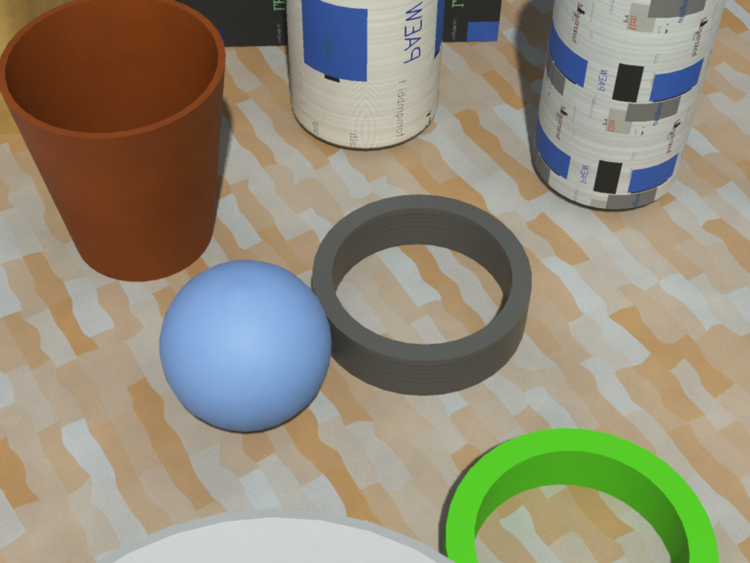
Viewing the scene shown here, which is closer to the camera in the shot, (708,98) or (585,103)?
(585,103)

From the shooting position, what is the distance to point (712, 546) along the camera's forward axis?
0.437m

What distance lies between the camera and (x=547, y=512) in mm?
472

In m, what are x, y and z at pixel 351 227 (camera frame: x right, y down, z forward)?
(-0.010, -0.023, 0.535)

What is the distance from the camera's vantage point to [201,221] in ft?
1.761

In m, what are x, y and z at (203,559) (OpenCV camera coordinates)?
(-0.052, 0.084, 0.373)

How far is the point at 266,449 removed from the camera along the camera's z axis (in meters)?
0.490

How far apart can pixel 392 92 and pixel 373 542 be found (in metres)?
0.266

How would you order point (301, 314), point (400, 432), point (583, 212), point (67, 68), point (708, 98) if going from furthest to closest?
point (708, 98) > point (583, 212) > point (67, 68) > point (400, 432) > point (301, 314)

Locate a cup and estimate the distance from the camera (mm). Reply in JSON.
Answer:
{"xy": [119, 85], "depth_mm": 546}

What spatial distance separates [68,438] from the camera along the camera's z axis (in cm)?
49.2

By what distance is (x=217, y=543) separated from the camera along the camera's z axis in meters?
0.369

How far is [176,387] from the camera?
1.524 feet

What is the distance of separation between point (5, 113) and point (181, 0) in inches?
4.17

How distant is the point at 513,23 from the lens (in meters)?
0.668

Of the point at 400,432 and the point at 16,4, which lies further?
the point at 16,4

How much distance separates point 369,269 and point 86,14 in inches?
6.43

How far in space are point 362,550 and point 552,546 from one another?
11.9 centimetres
